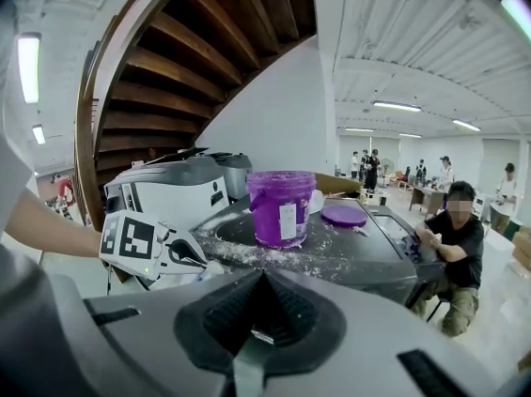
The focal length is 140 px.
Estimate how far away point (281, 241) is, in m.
0.319
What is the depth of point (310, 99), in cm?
131.4
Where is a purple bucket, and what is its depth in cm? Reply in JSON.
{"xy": [280, 194], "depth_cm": 27.6}
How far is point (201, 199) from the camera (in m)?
0.642
